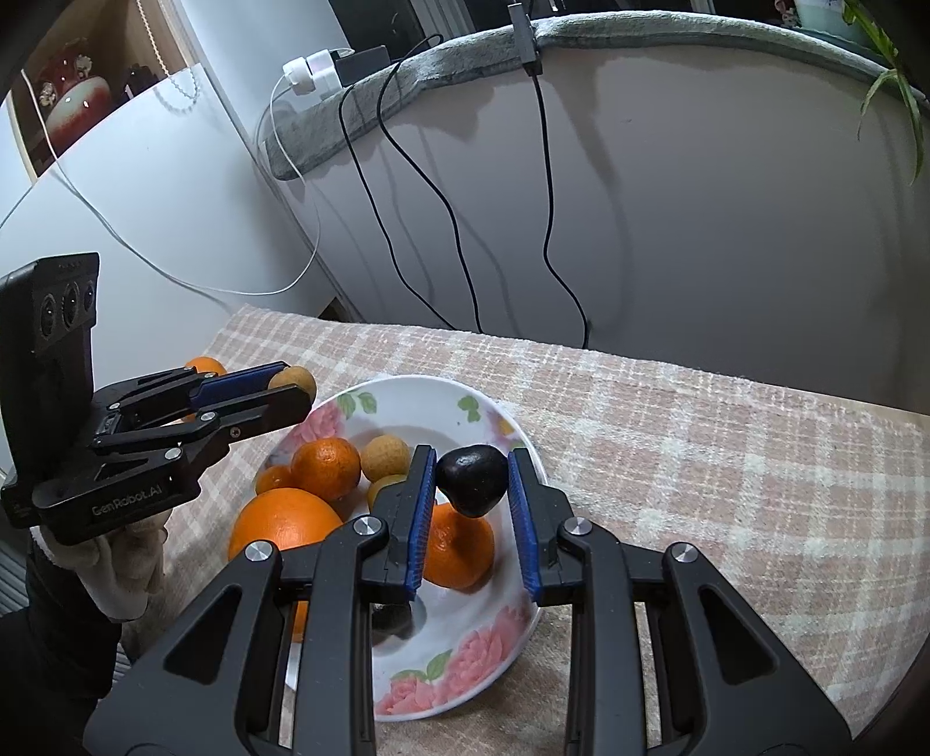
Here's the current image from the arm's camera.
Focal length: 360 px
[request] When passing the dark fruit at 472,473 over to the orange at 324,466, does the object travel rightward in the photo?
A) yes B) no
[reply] B
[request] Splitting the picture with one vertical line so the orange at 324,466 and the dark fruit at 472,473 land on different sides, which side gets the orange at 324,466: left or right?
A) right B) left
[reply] B
